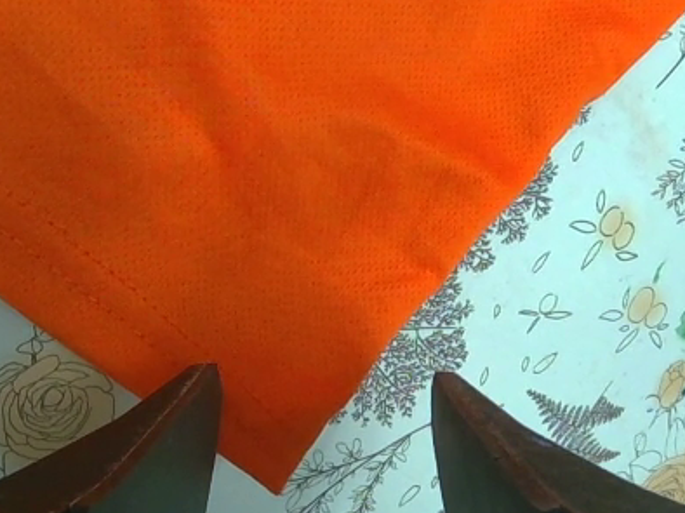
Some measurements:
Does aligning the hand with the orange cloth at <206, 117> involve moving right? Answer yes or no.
no
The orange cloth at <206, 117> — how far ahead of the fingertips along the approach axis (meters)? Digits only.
0.038
